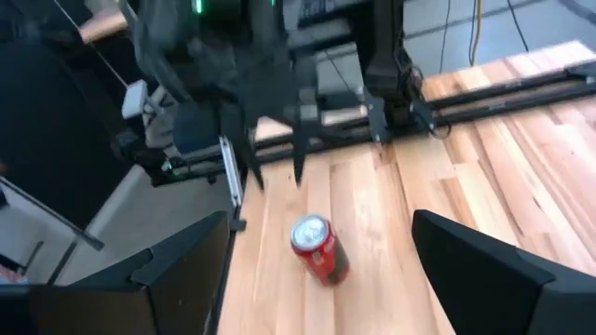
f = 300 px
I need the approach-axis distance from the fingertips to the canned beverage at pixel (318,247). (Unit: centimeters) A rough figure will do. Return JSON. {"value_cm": 24}
